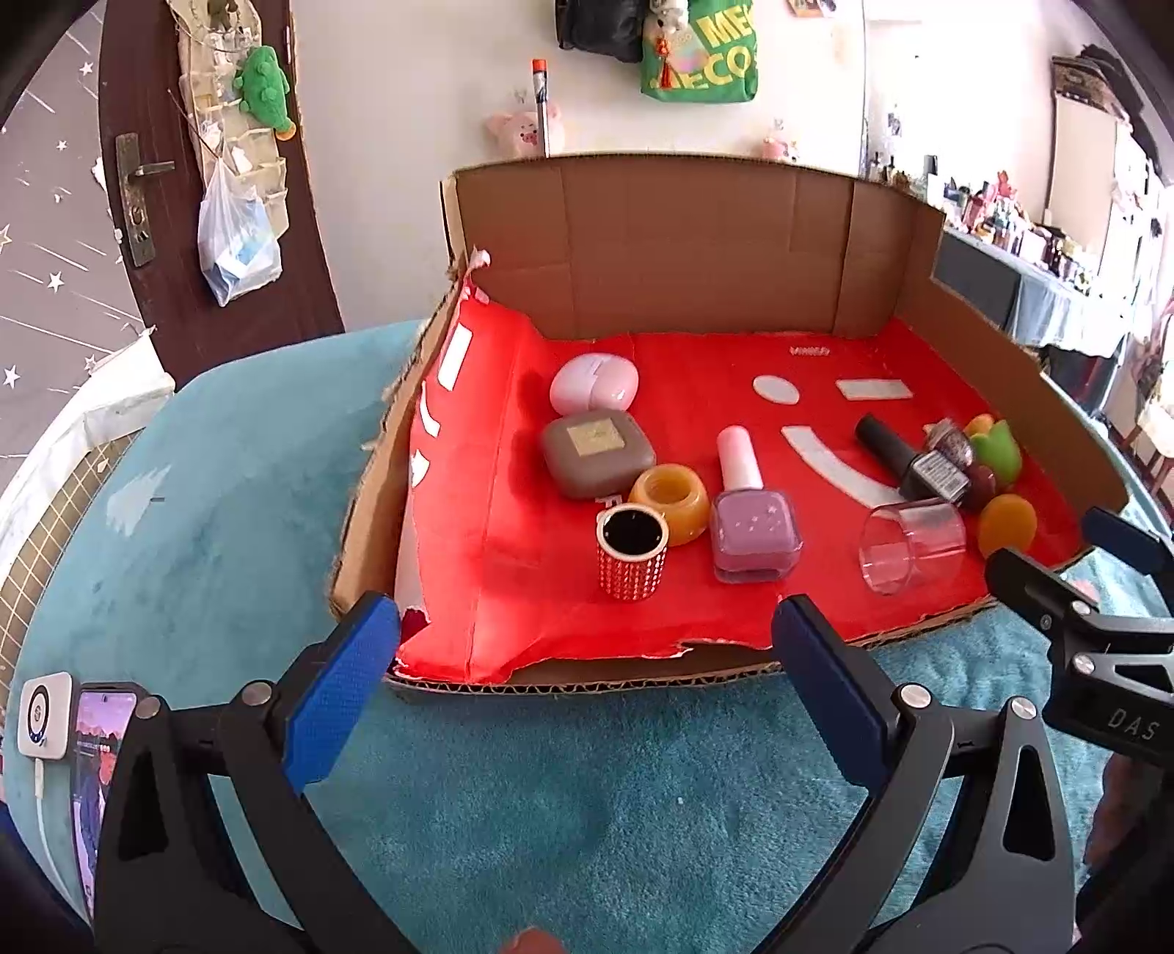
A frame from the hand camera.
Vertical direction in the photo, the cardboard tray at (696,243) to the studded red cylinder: down.
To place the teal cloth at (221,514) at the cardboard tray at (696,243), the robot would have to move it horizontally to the right in the image.
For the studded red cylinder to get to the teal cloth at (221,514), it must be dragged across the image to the left.
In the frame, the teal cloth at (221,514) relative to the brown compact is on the left.
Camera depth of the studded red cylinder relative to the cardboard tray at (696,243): closer.
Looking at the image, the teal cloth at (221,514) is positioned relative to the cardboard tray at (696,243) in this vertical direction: down.
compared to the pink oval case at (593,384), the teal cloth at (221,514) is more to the left in this shot.
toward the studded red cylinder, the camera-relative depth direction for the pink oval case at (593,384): closer
